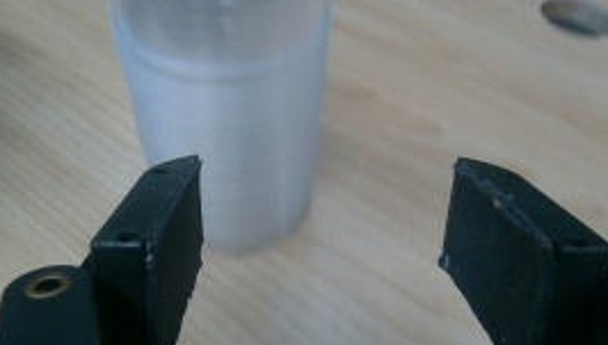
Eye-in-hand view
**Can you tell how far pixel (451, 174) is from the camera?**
Relative to the camera, pixel (451, 174) sits at a depth of 250 mm.

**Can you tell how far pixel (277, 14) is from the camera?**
Relative to the camera, pixel (277, 14) sits at a depth of 131 mm.

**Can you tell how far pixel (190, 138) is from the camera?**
Relative to the camera, pixel (190, 138) sits at a depth of 151 mm.

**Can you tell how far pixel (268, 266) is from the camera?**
Relative to the camera, pixel (268, 266) sits at a depth of 209 mm.

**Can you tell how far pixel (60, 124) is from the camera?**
Relative to the camera, pixel (60, 124) sits at a depth of 252 mm.

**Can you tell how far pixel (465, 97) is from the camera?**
Relative to the camera, pixel (465, 97) sits at a depth of 289 mm.

